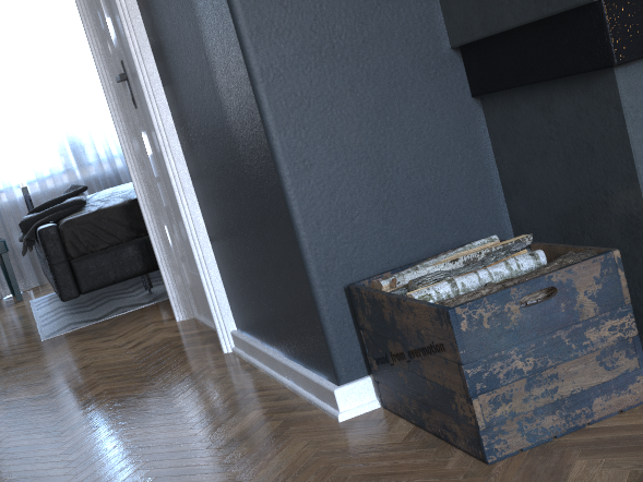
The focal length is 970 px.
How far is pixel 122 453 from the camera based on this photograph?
2.63m

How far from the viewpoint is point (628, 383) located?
78.6 inches

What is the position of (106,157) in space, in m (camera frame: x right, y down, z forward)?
(-1.73, -0.68, 7.75)

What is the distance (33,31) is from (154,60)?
15.2 feet

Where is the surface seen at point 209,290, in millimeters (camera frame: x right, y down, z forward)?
(-404, 178, 3456)

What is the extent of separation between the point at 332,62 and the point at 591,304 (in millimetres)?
865

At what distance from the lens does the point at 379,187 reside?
2.44m

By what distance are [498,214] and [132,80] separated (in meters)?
2.05

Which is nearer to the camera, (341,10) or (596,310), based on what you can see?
(596,310)

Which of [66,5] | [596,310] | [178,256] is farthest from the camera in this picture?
[66,5]

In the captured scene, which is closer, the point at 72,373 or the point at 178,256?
the point at 72,373

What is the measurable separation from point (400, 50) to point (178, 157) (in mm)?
1176

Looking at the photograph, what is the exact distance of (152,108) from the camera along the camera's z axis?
133 inches

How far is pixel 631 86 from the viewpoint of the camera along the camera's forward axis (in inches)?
79.0

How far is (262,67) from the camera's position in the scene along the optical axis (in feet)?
7.65

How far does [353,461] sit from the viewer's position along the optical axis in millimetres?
2118

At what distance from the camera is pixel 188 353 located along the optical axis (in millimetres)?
3655

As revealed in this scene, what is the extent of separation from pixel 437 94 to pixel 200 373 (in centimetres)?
135

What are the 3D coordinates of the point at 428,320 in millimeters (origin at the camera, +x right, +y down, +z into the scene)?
(214, 160, 1967)

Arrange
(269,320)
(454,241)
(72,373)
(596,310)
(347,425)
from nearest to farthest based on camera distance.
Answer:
1. (596,310)
2. (347,425)
3. (454,241)
4. (269,320)
5. (72,373)

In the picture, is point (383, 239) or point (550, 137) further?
point (383, 239)

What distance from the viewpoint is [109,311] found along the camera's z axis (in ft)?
17.2

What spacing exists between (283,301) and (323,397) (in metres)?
0.33
